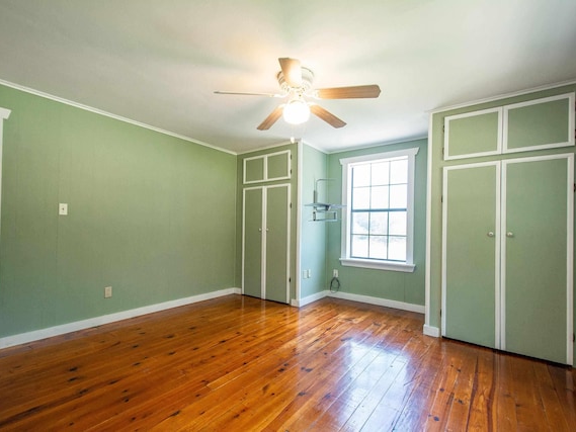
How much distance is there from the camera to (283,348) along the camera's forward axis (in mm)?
2710

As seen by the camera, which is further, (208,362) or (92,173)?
(92,173)

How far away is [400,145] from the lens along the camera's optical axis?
166 inches

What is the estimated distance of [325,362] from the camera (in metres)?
2.46

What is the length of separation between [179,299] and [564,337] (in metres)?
4.08

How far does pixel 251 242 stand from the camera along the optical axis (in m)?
4.63

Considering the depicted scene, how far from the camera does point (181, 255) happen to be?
13.1ft

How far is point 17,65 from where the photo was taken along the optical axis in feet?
7.10

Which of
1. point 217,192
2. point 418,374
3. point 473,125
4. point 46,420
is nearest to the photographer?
point 46,420

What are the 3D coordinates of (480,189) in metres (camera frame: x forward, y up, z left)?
(2.88, 0.25, -1.85)

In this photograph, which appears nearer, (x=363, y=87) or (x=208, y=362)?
(x=363, y=87)

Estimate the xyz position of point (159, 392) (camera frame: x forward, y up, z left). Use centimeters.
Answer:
(195, -122, 90)

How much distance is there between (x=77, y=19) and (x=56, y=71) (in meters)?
0.85

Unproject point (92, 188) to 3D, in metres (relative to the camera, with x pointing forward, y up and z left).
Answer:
(3.05, 0.30, 2.15)

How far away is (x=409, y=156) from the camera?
414 centimetres

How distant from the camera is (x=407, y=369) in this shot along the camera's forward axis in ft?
7.84

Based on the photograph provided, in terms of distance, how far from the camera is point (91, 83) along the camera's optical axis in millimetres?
2465

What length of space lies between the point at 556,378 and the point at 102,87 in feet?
14.7

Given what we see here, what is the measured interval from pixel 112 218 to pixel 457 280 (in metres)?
3.78

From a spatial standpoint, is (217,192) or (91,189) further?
(217,192)

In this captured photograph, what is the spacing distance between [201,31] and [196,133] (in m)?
2.16

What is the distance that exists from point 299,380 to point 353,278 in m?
2.61

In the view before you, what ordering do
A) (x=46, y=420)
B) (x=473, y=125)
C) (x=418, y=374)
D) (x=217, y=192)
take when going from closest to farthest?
(x=46, y=420) → (x=418, y=374) → (x=473, y=125) → (x=217, y=192)
